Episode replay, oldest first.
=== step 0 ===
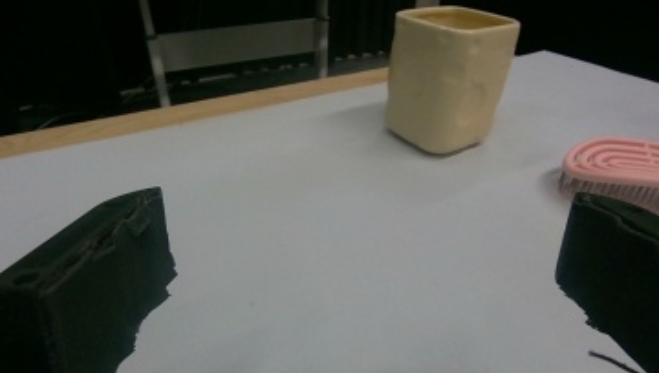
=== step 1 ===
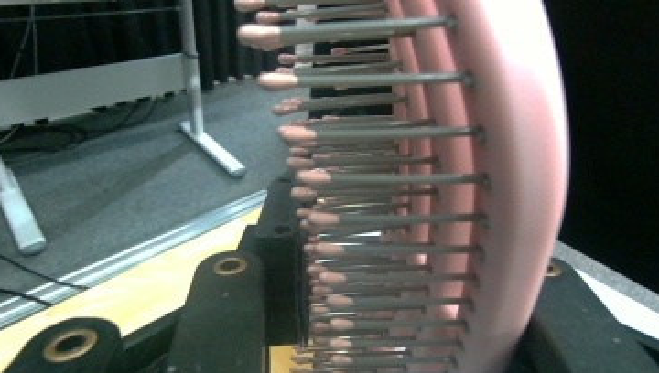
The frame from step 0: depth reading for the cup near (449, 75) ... 31.5 centimeters
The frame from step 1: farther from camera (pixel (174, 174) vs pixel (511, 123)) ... pixel (174, 174)
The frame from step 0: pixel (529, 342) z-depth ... 20.7 centimeters
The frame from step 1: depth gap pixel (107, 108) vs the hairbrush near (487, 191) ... 192.4 centimeters
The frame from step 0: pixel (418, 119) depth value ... 35.2 centimeters
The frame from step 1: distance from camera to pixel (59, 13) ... 144.7 centimeters
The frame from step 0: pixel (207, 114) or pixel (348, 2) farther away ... pixel (348, 2)
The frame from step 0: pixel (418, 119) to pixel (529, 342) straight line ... 20.4 centimeters
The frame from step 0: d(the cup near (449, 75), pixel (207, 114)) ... 28.4 centimeters
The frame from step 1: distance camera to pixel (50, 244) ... 124.2 centimeters
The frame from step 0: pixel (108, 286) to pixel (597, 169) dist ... 33.4 centimeters
